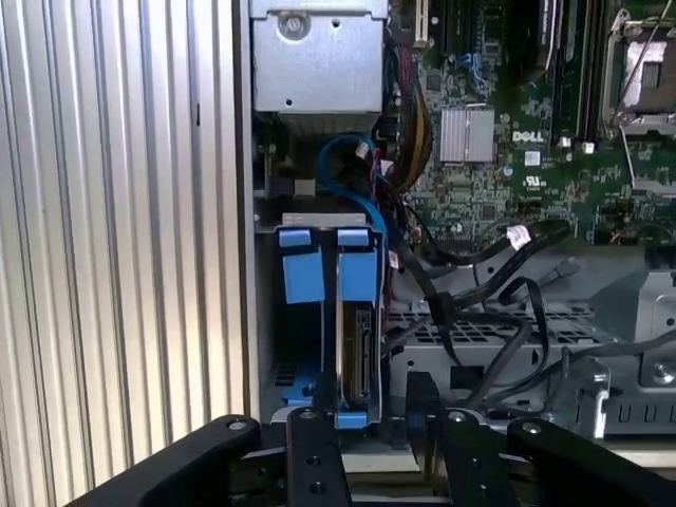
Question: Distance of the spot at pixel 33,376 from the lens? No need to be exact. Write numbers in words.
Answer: Thirty-nine centimetres.

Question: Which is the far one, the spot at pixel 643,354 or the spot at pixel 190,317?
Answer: The spot at pixel 190,317.

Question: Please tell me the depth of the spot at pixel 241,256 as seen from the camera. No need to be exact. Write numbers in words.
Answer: Twenty-one centimetres.

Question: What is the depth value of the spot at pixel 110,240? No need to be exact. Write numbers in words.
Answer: Thirty-seven centimetres.

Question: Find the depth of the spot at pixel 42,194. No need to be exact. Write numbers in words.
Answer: Thirty-seven centimetres.

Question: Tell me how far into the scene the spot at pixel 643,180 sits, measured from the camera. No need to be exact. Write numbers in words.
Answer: Thirty-five centimetres.

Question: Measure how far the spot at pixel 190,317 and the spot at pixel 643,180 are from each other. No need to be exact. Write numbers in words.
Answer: Forty-two centimetres.

